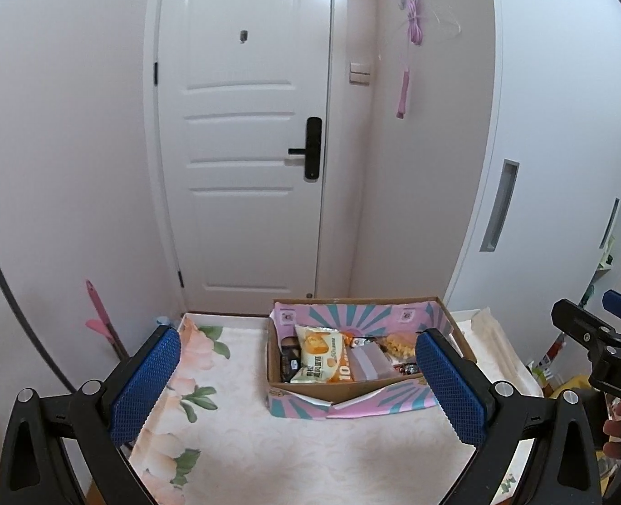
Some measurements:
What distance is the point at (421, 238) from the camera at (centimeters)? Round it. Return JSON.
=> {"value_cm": 69}
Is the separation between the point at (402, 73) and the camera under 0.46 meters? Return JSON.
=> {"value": false}
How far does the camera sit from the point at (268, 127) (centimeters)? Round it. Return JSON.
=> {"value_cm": 108}
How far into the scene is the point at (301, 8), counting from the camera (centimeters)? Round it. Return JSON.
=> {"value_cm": 81}
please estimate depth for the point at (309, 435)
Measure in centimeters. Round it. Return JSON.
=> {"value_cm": 35}
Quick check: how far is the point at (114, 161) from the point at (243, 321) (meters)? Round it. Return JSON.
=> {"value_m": 0.82}
